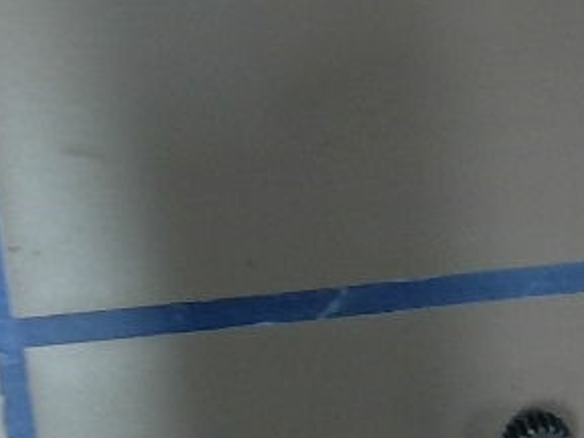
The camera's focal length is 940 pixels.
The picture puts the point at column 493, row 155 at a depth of 28.2cm.
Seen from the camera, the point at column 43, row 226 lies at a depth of 28.5cm.
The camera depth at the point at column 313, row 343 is 29.7cm.
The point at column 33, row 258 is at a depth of 28.8cm.
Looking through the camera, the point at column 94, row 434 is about 30.3cm away.
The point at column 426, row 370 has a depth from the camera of 30.0cm.
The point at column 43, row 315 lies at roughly 29.3cm from the camera.
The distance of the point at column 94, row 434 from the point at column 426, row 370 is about 10.8cm.
